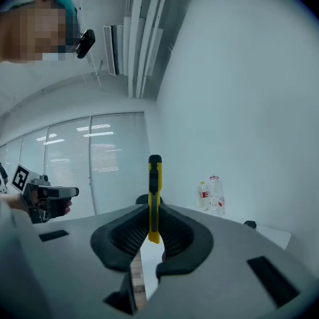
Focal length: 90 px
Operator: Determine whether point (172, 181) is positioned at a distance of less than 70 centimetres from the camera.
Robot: No
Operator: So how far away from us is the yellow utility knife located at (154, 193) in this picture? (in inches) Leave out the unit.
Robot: 4.4
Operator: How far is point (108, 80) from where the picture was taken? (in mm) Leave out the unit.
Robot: 1805
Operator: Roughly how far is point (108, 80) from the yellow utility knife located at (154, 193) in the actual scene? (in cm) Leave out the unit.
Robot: 297.2
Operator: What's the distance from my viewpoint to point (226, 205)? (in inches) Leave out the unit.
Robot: 21.9
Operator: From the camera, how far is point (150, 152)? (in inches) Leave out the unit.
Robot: 70.8
